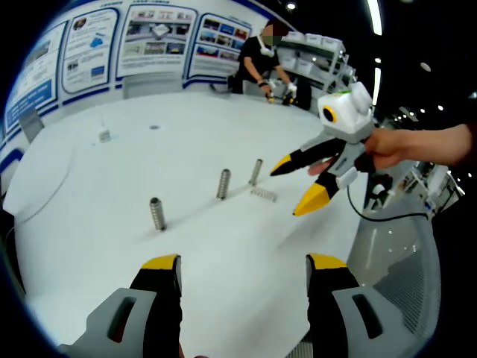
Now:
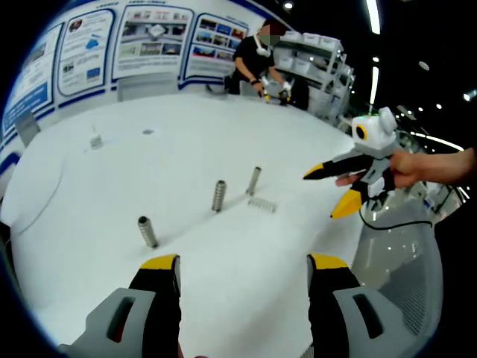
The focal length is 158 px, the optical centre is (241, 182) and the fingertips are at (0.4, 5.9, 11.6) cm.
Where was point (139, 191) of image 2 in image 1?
[146, 179]
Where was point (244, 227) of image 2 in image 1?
[247, 214]
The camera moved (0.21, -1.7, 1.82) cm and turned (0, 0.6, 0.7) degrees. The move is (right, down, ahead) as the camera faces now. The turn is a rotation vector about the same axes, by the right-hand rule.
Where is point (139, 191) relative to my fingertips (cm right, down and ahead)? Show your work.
In image 1: (146, 179)
Lens distortion: too large to triangulate
Depth ≈ 23.6 cm
Right of the camera ≈ -17.9 cm
Down from the camera ≈ 1.5 cm
From the fingertips = (right, down, depth) - fingertips = (-17.9, 1.5, 23.6) - (0.4, 5.9, 11.6) = (-18.3, -4.4, 12.0) cm
Between the fingers? no
